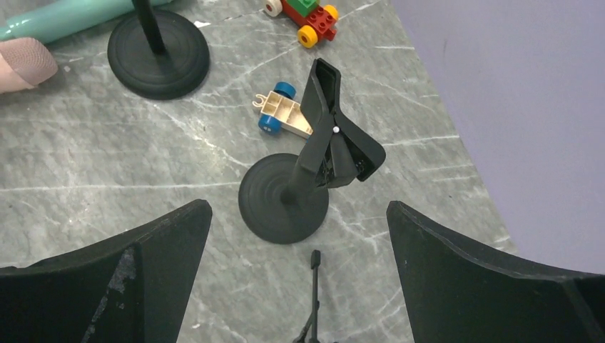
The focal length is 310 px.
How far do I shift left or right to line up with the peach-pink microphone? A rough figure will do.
left: 28 cm
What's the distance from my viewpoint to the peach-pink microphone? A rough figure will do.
about 31 cm
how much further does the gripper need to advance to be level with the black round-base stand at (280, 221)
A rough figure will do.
about 11 cm
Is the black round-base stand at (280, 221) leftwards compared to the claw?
yep
